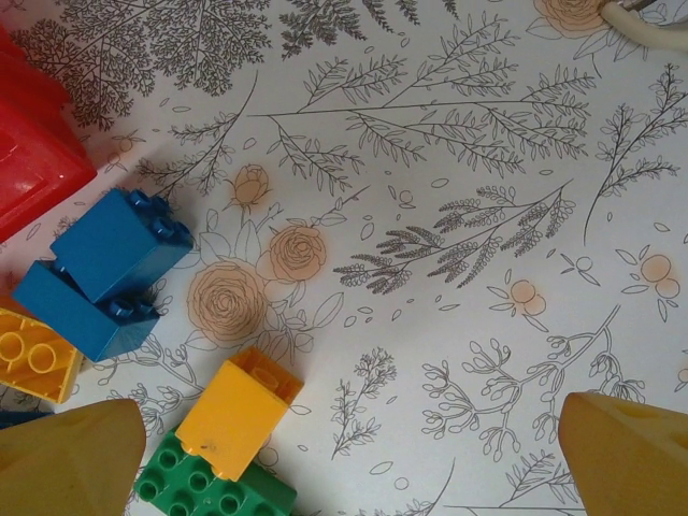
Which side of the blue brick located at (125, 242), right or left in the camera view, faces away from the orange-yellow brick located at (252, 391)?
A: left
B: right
A: left
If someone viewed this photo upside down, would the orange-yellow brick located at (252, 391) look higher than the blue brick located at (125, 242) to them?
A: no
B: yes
B: yes
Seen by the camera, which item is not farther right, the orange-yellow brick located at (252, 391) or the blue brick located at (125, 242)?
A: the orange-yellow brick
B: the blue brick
B: the blue brick
